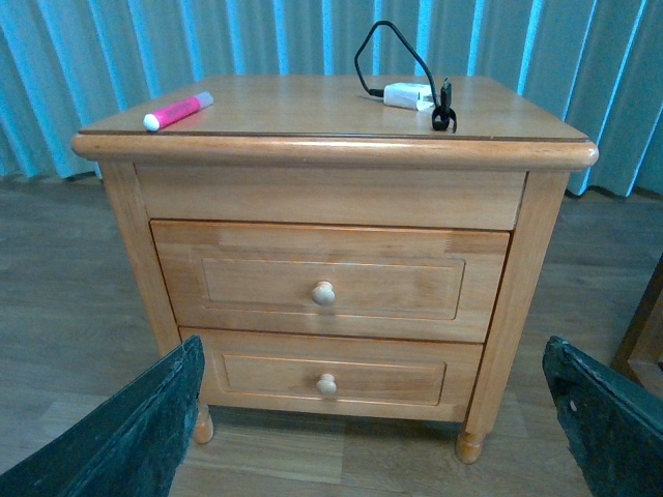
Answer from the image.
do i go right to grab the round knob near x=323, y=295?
No.
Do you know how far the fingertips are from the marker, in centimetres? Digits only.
36.2
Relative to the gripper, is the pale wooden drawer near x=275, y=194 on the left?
Yes.
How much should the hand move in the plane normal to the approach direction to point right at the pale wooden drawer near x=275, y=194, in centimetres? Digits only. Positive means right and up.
(-6.5, -8.1)
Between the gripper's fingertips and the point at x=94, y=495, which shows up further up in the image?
The gripper's fingertips.
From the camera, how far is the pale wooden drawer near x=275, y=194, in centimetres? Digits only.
40.1
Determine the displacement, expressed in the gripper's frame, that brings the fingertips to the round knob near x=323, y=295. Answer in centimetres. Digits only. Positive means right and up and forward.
(-1.8, -19.0, 28.4)
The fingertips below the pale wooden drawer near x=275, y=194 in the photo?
Yes.
